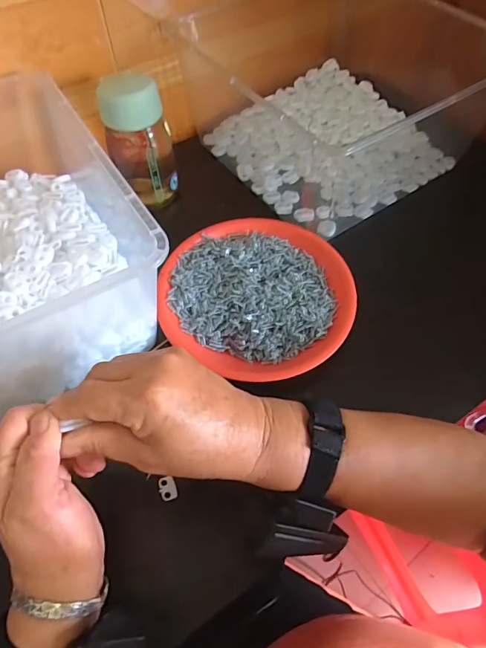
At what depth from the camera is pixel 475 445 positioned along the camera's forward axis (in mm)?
287

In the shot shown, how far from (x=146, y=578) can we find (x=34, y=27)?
525mm

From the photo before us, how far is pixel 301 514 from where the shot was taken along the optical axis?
0.272m

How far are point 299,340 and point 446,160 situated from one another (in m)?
0.341

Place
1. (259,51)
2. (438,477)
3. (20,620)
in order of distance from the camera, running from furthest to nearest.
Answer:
(259,51)
(438,477)
(20,620)

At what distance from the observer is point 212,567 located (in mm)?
369

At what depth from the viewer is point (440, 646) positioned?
1.175 ft

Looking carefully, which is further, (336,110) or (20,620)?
(336,110)

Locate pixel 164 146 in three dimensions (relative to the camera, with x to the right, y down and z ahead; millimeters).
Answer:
(-89, -201, 471)

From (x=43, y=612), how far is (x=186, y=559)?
156mm

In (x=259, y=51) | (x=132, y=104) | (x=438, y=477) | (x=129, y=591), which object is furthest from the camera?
(x=259, y=51)

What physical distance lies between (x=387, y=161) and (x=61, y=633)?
57.8 centimetres

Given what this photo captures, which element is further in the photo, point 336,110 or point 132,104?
point 336,110

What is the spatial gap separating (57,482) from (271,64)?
608 mm

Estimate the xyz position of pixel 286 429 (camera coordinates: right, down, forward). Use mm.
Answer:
(29, 69, 274)

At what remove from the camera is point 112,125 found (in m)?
0.434

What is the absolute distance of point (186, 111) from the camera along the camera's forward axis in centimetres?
57.4

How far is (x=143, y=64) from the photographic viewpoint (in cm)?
50.0

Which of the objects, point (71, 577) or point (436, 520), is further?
point (436, 520)

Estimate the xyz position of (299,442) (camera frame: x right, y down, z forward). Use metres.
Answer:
(0.037, 0.077, 0.271)

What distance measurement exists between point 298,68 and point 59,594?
689mm

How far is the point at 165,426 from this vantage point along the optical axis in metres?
0.235

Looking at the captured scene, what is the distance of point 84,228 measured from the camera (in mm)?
409
